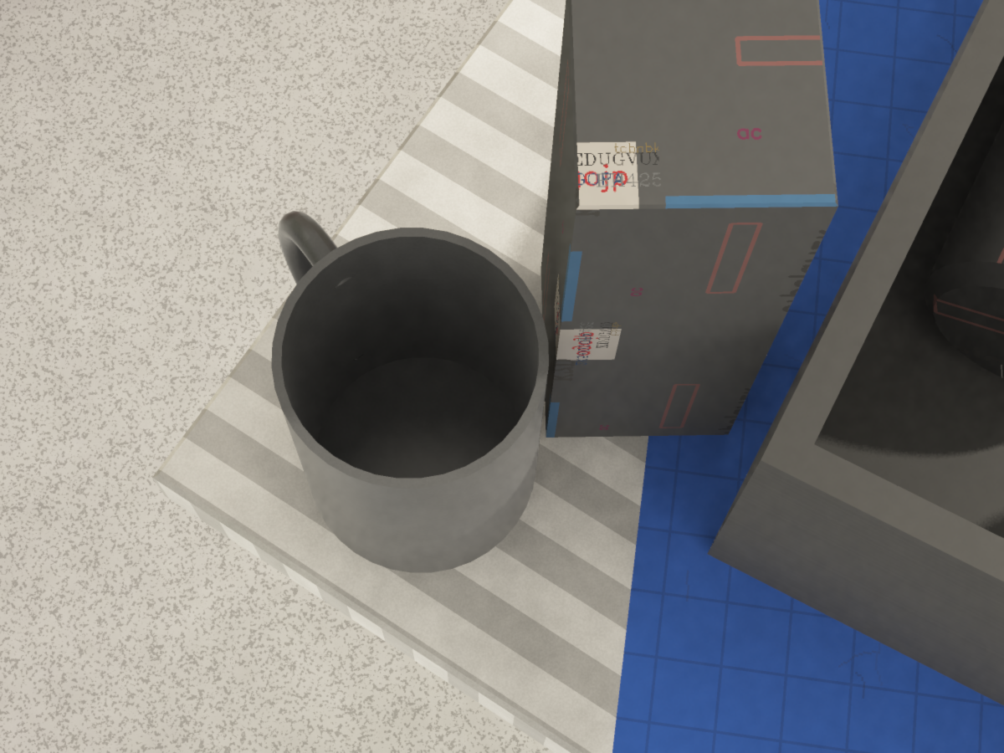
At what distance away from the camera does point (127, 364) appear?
144.6 cm

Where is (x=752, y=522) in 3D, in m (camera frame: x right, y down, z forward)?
(0.081, 0.047, 0.543)

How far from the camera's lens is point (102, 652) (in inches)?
53.70

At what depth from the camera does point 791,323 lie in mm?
630

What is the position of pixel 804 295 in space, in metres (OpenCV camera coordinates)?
(0.115, -0.031, 0.634)

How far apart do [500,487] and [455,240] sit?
0.08 m

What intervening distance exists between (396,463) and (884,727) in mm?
195

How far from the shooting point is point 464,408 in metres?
0.61

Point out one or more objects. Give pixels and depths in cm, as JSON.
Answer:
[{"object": "box", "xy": [678, 207], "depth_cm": 42.7}]

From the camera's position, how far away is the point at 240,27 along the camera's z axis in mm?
1556

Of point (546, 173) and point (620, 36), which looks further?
point (546, 173)

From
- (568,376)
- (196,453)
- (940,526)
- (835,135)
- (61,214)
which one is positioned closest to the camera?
(940,526)

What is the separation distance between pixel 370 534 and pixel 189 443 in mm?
95

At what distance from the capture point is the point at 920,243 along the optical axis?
0.64 m

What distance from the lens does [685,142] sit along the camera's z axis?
432 mm

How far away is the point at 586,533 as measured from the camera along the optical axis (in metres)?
0.60

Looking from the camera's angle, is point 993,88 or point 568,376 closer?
point 568,376
